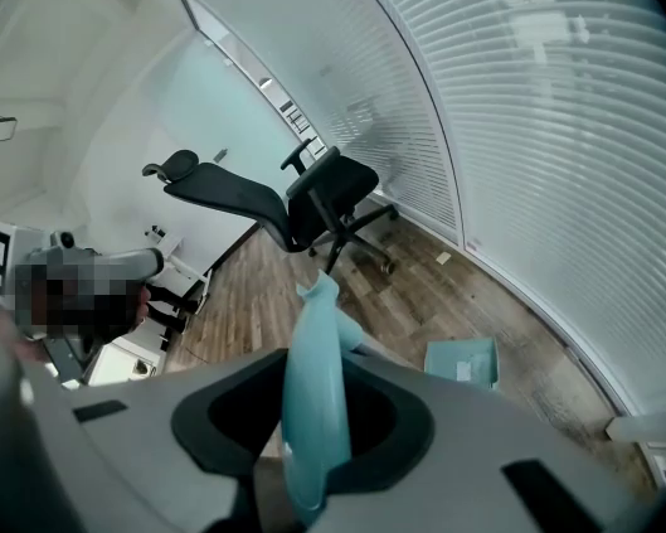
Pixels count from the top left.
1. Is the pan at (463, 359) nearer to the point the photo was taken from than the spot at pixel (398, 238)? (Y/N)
Y
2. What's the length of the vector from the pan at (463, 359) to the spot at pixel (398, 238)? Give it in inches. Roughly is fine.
28 inches
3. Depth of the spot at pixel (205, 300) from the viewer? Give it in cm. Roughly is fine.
217 centimeters
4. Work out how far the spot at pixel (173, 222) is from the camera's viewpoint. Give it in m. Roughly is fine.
1.96 meters
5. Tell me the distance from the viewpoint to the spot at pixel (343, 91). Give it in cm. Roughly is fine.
65 centimeters
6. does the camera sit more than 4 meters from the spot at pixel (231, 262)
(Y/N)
N
